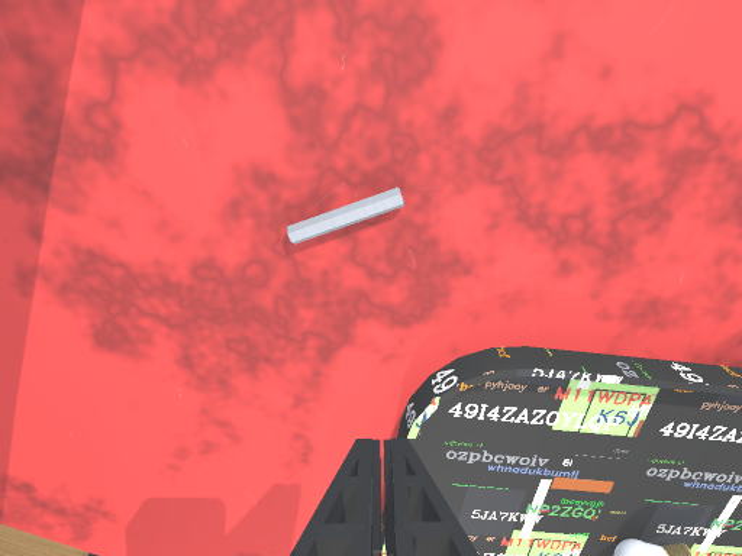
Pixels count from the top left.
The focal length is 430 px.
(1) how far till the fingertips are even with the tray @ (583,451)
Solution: approx. 9.5 cm
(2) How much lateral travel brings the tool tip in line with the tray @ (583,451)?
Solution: right: 11.4 cm
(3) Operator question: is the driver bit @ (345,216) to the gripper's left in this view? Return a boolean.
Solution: true
